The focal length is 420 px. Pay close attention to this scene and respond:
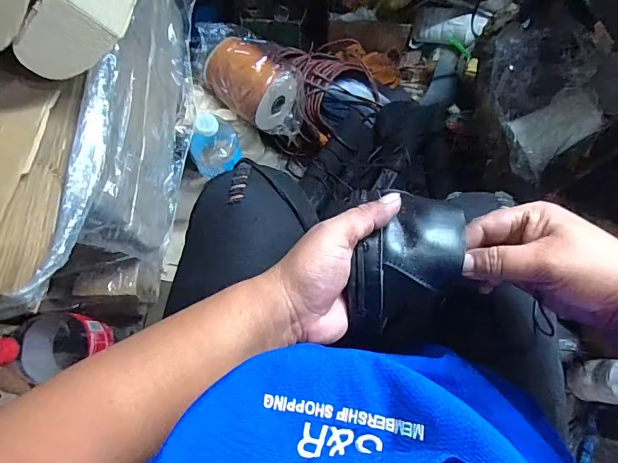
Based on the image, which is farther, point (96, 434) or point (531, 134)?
point (531, 134)

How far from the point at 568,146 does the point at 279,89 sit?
16.54 inches

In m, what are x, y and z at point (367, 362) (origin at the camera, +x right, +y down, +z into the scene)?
(0.032, 0.071, 0.226)

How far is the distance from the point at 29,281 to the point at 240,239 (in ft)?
0.602

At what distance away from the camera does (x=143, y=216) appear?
0.535 meters

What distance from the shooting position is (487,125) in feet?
1.904

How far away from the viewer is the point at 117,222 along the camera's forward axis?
0.462m

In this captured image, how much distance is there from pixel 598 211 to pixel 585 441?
44.2 cm

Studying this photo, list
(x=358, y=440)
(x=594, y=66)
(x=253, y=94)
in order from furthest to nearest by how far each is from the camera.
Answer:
(x=253, y=94) > (x=594, y=66) > (x=358, y=440)

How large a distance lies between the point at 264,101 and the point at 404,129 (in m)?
0.267

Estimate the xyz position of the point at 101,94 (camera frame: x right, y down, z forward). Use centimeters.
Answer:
(-20.7, -13.7, 41.4)

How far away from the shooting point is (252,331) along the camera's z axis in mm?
262

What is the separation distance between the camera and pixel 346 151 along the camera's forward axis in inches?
31.35

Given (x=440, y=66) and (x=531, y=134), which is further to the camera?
(x=440, y=66)

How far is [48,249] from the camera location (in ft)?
1.218

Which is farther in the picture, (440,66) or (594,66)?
(440,66)

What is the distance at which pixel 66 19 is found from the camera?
1.094 feet

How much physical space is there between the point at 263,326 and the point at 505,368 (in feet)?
0.668

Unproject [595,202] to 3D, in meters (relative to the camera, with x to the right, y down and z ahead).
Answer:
(0.355, -0.036, 0.515)

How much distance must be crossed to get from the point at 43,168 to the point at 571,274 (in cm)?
42.4

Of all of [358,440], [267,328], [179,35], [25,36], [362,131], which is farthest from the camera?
[362,131]

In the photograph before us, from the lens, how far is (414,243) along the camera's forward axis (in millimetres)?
295

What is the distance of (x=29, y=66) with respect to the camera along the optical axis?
1.103ft
